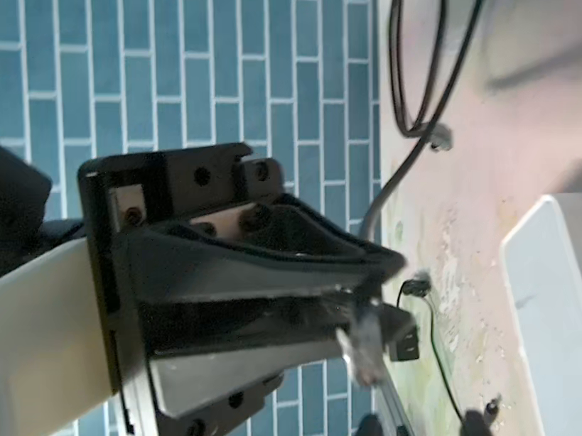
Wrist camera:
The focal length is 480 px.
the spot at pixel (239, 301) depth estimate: 16 centimeters
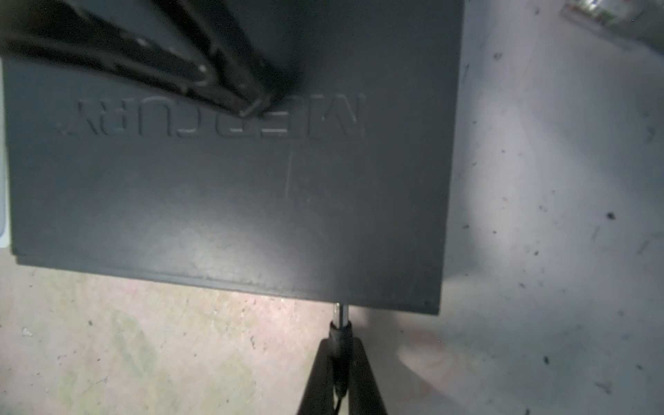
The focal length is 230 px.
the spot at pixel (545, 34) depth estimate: 8 centimeters
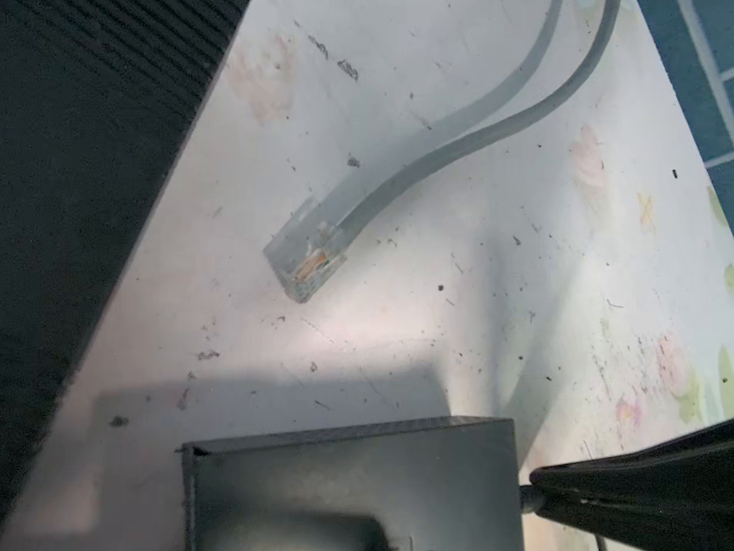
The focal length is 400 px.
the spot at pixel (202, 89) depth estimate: 9 centimeters
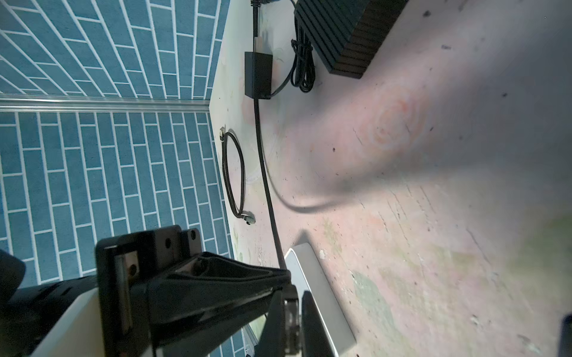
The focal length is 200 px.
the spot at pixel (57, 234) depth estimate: 57 centimeters
